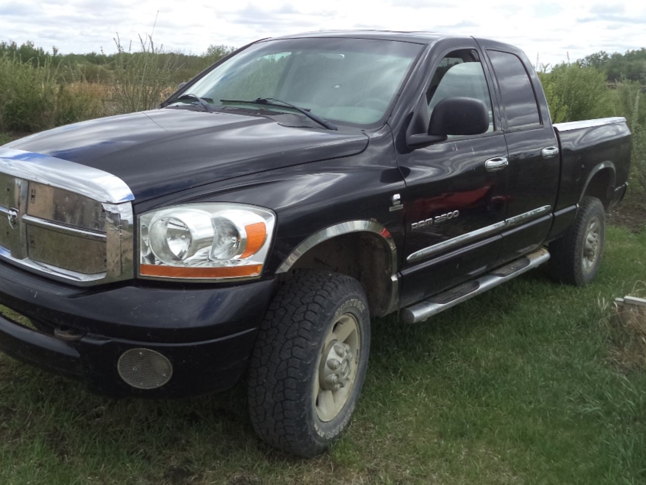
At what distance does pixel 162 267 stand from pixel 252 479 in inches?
39.4

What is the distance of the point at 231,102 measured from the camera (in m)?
3.86

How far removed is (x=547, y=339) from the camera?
454 centimetres

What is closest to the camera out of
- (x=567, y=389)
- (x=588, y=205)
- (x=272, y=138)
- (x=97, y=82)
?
(x=272, y=138)

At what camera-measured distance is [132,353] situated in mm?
2529

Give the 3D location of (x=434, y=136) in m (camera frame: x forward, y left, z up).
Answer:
(3.53, -0.57, 0.53)

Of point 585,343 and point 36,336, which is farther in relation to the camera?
point 585,343

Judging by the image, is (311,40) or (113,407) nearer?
(113,407)

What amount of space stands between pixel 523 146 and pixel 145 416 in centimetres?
278

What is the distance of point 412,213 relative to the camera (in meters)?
3.41

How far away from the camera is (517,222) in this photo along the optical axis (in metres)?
4.41

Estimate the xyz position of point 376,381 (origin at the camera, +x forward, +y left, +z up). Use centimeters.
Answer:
(376, -29, -75)

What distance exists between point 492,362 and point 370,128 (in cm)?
163

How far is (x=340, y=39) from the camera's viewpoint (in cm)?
405

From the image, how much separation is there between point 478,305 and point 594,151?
1472mm

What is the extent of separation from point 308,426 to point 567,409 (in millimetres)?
1497

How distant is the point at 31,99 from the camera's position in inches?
484

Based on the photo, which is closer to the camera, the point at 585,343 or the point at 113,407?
the point at 113,407

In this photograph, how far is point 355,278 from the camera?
3489 millimetres

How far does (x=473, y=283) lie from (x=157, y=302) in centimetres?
232

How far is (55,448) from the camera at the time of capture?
295 cm

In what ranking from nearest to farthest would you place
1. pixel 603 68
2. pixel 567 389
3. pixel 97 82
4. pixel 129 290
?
pixel 129 290 → pixel 567 389 → pixel 603 68 → pixel 97 82

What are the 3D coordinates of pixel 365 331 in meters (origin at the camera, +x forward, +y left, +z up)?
(3.26, -0.20, -0.42)
